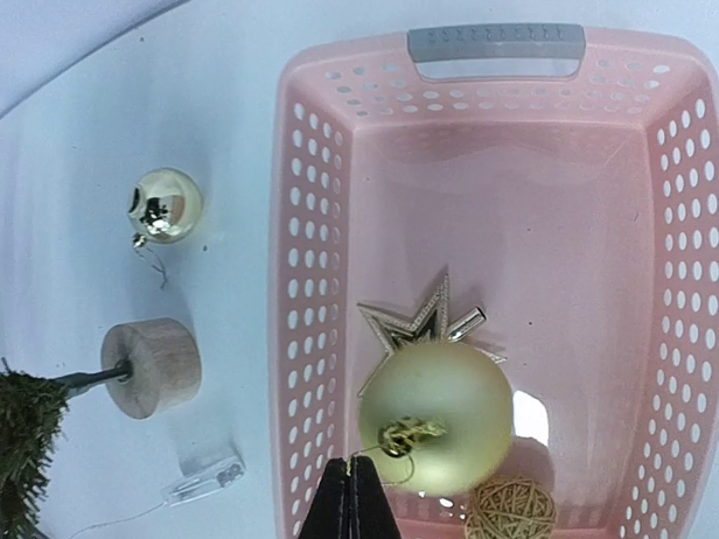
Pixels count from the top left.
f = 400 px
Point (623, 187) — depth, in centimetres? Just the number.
20.0

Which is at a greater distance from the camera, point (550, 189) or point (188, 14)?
point (188, 14)

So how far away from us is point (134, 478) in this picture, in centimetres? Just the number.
32.9

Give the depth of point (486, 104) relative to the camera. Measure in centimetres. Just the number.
20.4

